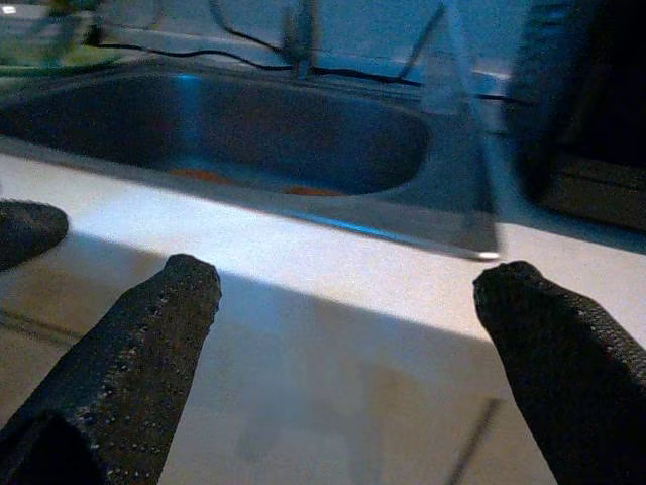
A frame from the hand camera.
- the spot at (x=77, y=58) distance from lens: 62.8 cm.
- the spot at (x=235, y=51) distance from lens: 68.7 cm.
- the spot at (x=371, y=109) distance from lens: 55.6 cm.
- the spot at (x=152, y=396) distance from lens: 6.8 cm.
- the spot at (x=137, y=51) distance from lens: 75.7 cm.
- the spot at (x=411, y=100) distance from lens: 54.9 cm.
